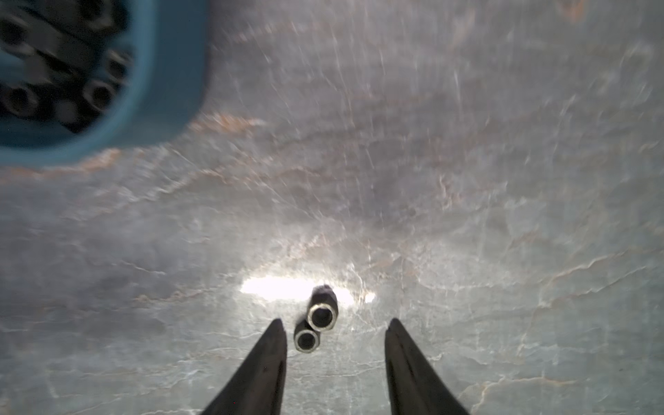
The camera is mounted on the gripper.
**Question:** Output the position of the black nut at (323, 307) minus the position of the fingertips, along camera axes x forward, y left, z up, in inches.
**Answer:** (2.8, 0.3, -0.7)

